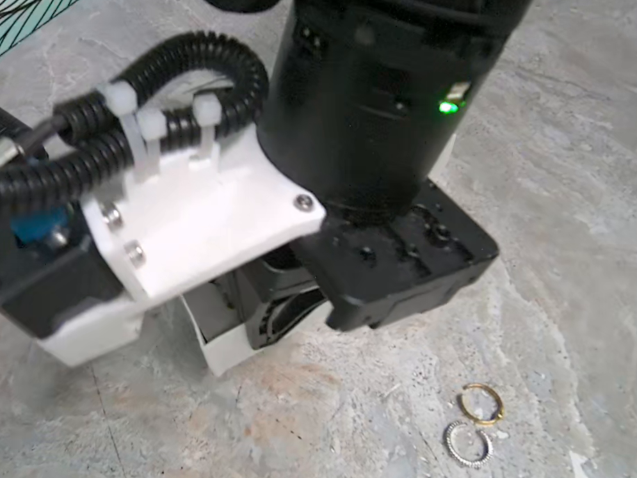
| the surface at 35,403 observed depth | 25.2 cm. |
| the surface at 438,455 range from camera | 25.7 cm. |
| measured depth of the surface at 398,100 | 12.6 cm. |
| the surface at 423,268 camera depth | 14.9 cm. |
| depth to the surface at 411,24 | 11.5 cm. |
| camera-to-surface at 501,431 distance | 26.7 cm. |
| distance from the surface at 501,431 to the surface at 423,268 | 15.7 cm. |
